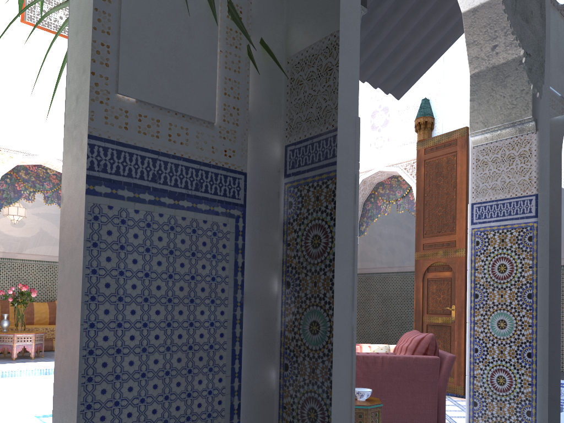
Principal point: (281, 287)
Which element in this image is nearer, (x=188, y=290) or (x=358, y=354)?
(x=188, y=290)

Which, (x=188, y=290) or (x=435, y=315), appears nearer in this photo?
(x=188, y=290)

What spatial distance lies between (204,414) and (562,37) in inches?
118

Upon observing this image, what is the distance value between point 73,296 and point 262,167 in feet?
2.20

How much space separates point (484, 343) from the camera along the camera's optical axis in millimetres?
2032

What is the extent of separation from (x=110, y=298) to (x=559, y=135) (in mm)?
2386

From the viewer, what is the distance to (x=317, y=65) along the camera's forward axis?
1310mm

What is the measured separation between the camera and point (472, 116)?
2080 millimetres

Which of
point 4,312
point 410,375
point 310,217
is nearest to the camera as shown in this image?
point 310,217

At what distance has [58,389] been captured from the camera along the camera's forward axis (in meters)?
0.96

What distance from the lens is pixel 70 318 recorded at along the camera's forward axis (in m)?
0.92

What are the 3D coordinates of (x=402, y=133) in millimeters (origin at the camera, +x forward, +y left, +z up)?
(5160, -1287, 1655)

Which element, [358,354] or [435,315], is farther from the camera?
[435,315]

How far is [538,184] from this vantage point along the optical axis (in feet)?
6.23

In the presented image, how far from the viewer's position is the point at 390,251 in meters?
8.02

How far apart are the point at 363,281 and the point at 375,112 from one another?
3.53 metres

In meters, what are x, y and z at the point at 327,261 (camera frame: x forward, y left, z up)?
(1.25, -0.12, 0.07)

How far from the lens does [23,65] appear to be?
5.15 m

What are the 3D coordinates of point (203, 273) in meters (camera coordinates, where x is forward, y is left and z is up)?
(1.22, 0.20, 0.04)

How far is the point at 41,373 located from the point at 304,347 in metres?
4.81

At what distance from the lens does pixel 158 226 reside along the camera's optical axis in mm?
1140

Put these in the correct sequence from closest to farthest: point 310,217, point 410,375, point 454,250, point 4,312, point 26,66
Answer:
point 310,217 → point 410,375 → point 454,250 → point 26,66 → point 4,312

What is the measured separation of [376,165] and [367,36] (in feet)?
9.62
